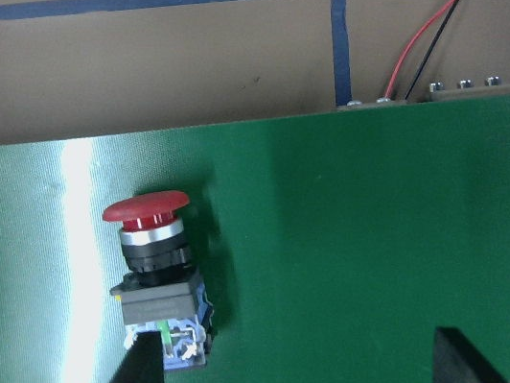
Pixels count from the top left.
<question>Tell me the actual length of the red button seen at [149, 211]. Answer in cm.</question>
<answer>3.8</answer>
<question>Tell me the width of the red button seen at [149, 211] in the real world. Answer in cm.</question>
<answer>1.7</answer>
